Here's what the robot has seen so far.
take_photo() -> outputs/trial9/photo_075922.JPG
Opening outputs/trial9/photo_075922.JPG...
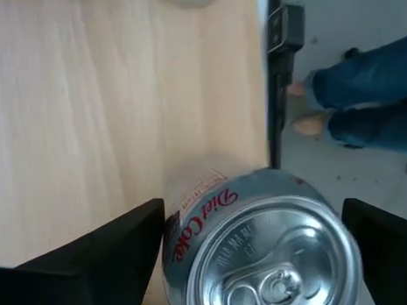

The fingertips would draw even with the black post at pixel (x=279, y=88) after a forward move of 26.6cm.
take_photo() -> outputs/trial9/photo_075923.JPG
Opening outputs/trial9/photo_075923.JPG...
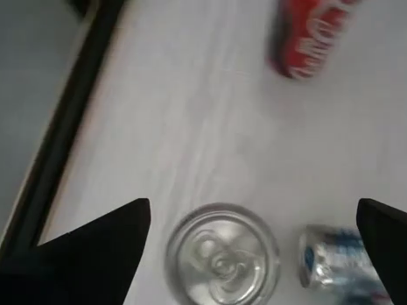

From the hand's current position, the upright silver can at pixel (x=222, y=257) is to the left.
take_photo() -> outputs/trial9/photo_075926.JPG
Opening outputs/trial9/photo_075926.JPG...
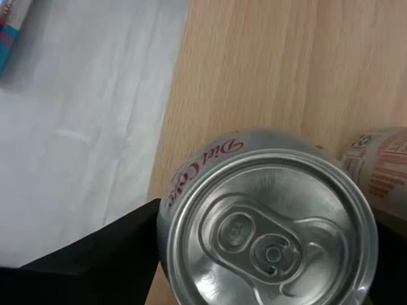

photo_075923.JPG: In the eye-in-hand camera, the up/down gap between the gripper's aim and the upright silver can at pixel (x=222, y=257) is 3.7cm down.
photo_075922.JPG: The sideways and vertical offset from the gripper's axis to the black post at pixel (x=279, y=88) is 5.7cm right and 2.0cm up.
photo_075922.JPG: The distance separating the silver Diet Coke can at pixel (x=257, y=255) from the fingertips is 2.8cm.
